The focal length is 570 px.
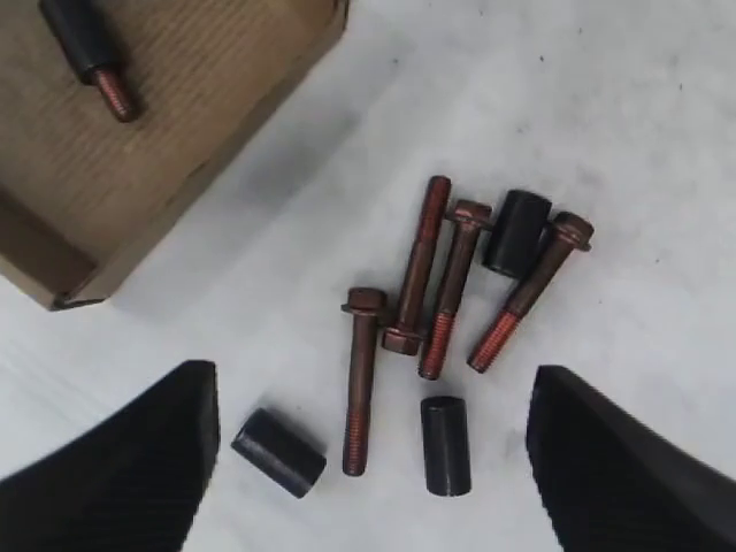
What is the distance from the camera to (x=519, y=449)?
23.3 centimetres

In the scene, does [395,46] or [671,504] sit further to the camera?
[395,46]

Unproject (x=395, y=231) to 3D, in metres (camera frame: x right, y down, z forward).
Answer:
(0.011, -0.008, 0.234)

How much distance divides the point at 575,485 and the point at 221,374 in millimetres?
162

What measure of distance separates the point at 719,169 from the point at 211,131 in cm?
21.3

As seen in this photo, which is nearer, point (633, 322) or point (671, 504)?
point (671, 504)

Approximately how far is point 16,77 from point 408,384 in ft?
0.65

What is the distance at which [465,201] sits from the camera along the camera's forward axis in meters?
0.23

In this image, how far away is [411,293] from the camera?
224 mm

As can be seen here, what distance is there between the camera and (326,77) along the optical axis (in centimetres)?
23.6

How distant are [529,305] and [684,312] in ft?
0.23

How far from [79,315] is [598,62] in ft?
0.78

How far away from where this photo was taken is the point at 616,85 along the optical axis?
242 mm

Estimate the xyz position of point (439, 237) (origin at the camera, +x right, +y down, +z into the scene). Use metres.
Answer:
(0.029, -0.006, 0.234)

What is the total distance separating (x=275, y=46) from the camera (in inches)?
9.16

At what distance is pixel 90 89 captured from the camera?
0.23 meters

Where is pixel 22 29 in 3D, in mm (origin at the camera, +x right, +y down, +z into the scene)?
(-138, -88, 227)

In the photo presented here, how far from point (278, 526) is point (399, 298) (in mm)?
102

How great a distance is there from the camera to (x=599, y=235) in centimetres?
23.8

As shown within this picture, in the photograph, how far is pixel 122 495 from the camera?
0.253ft
